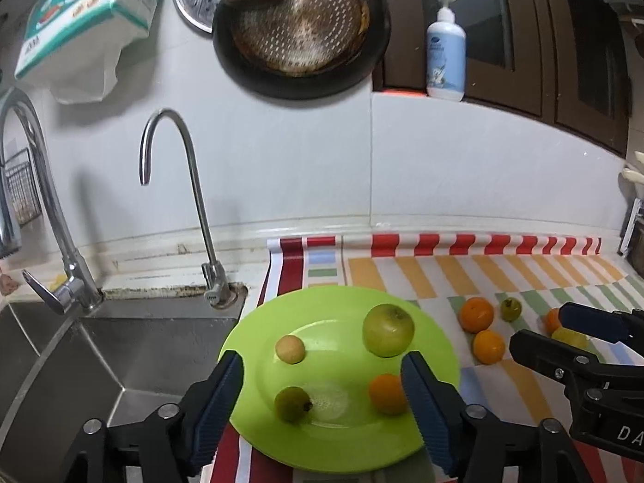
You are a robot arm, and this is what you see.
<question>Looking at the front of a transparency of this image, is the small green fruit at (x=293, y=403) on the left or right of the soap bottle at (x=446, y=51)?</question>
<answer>left</answer>
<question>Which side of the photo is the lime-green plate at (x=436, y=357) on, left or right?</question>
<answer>right</answer>
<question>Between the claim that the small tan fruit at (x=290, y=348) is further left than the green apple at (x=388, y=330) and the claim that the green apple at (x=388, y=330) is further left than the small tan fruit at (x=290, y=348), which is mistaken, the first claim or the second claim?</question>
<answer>the second claim</answer>
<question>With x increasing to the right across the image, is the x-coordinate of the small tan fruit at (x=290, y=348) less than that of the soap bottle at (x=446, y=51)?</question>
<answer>yes</answer>
